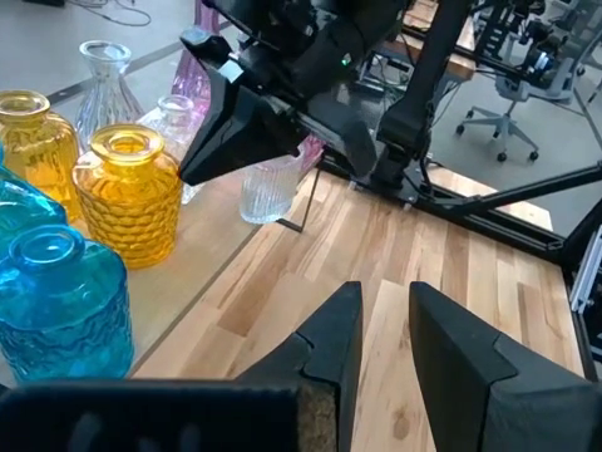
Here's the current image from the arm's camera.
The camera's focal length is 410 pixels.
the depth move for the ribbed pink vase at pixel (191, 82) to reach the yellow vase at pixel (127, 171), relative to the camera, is closer
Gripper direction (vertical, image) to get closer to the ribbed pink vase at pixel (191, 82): up.
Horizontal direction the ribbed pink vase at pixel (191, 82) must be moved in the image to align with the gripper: right.
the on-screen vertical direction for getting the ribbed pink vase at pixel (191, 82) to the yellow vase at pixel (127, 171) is down
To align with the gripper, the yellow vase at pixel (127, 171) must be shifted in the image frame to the right.
